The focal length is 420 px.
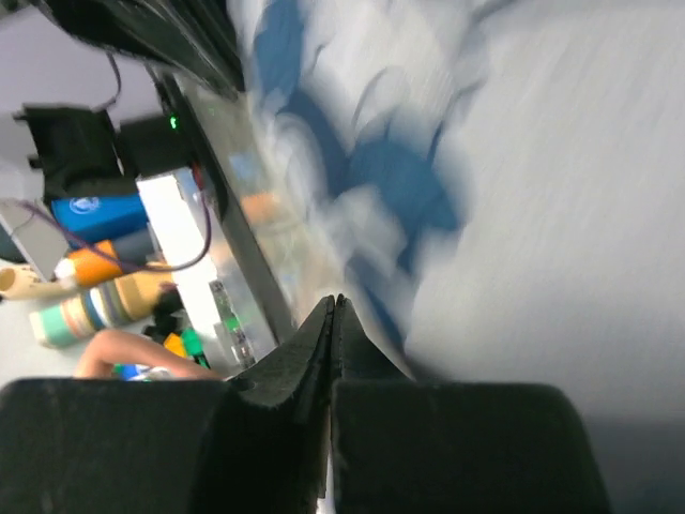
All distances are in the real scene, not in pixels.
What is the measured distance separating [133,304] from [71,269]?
1.219 feet

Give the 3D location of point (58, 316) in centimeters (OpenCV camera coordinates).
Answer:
(-149.5, 31.5, 212.7)

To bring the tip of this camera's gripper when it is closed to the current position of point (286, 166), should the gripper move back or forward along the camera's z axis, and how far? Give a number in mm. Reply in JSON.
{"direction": "forward", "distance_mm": 63}

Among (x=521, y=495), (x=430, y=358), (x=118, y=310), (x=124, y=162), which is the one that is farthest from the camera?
(x=118, y=310)

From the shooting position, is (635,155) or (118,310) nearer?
(635,155)

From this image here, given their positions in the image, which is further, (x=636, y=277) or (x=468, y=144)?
(x=468, y=144)

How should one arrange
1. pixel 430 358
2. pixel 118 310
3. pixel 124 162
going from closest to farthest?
pixel 430 358, pixel 124 162, pixel 118 310

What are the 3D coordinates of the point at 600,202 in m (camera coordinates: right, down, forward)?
(0.042, -0.009, 0.070)

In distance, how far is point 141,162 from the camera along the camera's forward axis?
16.61 inches

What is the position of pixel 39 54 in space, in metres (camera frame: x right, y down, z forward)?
(-0.442, -0.285, 0.590)

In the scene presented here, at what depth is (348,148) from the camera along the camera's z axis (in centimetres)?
14.4

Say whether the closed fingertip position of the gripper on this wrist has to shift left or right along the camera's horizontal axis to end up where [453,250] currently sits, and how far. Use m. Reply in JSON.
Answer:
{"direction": "right", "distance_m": 0.033}

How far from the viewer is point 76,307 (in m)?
2.15

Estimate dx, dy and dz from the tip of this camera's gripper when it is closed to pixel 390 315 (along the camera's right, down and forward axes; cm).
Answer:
(2.1, 0.5, 1.7)

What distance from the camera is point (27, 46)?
0.58 m

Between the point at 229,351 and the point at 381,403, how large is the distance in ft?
3.50

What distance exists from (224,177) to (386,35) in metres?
0.32

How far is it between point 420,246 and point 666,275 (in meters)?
0.07

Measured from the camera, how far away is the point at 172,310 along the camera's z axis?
2336mm

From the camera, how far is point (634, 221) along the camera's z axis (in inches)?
2.63

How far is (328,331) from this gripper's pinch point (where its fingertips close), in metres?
0.04

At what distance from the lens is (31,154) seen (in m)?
0.36

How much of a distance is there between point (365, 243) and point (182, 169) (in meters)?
0.36

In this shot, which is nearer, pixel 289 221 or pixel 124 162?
pixel 289 221

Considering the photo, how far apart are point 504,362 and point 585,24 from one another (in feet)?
0.26

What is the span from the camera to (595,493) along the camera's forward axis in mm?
29

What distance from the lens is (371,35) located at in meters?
0.11
